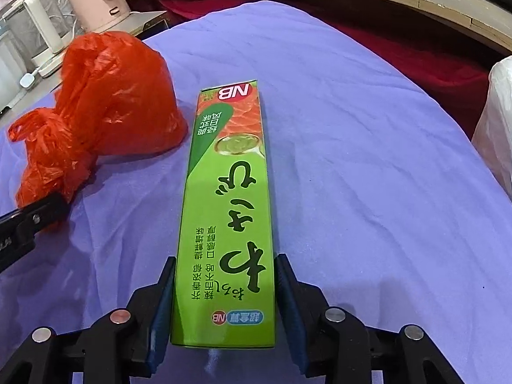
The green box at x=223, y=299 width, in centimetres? About 3.8 cm across.
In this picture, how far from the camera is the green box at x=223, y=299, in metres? Roughly 0.096 m from the viewpoint.
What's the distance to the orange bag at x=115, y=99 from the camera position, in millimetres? It's about 143 mm away.
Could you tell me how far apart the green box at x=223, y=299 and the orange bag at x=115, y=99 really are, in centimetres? I get 12.4 cm.
